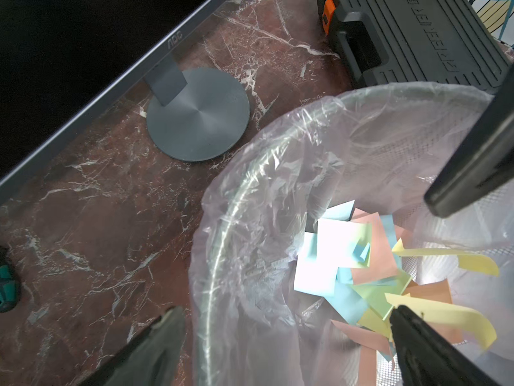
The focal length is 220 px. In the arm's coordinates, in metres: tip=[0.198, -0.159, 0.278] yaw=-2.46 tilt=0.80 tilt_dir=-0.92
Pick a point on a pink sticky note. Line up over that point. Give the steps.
Pink sticky note: at (363, 336)
Where the gripper would land: (282, 283)
Gap right in the image: about 0.096 m
Gap up in the image: about -0.052 m
Image right, in the arm's axes = (cos(yaw), sin(yaw)) = (cos(-2.46), sin(-2.46)) = (-0.777, -0.630)
Image up, in the arm's axes = (-sin(yaw), cos(yaw)) = (0.630, -0.777)
Move = gap right * image right + gap up * image up = 0.096 * (-0.777, -0.630) + (-0.052) * (0.630, -0.777) = (-0.107, -0.020) m
New position = tip + move = (0.198, -0.159) + (-0.107, -0.020) = (0.091, -0.179) m
Distance to move = sqrt((-0.107)^2 + (-0.020)^2) = 0.109 m
Lined up to begin with (within 0.02 m)? 0.109 >= 0.02, so no
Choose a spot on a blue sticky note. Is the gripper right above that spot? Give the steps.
Blue sticky note: at (346, 300)
Where the gripper would land: (282, 283)
Gap right in the image: about 0.078 m
Gap up in the image: about -0.015 m
Image right, in the arm's axes = (cos(yaw), sin(yaw)) = (cos(-2.46), sin(-2.46)) = (-0.777, -0.630)
Image up, in the arm's axes = (-sin(yaw), cos(yaw)) = (0.630, -0.777)
Move = gap right * image right + gap up * image up = 0.078 * (-0.777, -0.630) + (-0.015) * (0.630, -0.777) = (-0.070, -0.037) m
New position = tip + move = (0.198, -0.159) + (-0.070, -0.037) = (0.128, -0.196) m
Distance to move = sqrt((-0.070)^2 + (-0.037)^2) = 0.079 m
Lined up (within 0.02 m)? 0.079 >= 0.02, so no
